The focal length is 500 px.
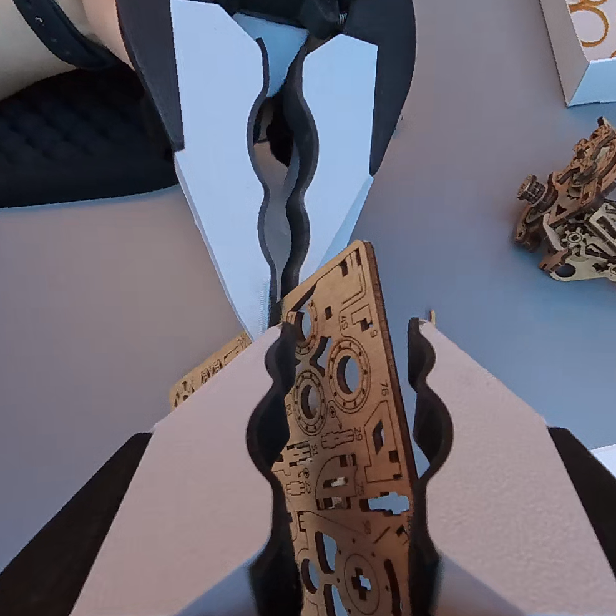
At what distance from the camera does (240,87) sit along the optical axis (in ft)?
0.525

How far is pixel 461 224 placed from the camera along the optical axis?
28.5 cm

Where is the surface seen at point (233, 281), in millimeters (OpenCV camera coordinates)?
(-21, -6, 162)

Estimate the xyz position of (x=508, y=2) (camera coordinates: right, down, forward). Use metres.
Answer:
(0.129, -0.185, 0.329)

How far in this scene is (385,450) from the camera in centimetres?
11.4

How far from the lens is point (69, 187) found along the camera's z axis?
318 millimetres

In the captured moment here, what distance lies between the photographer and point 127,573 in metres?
0.067

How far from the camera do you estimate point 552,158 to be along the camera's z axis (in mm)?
290

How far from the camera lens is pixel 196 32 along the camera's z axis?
0.158 meters

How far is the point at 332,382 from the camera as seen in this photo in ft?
0.446

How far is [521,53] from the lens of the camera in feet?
1.035

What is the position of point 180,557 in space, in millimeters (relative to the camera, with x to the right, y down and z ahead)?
(-17, 36, 69)
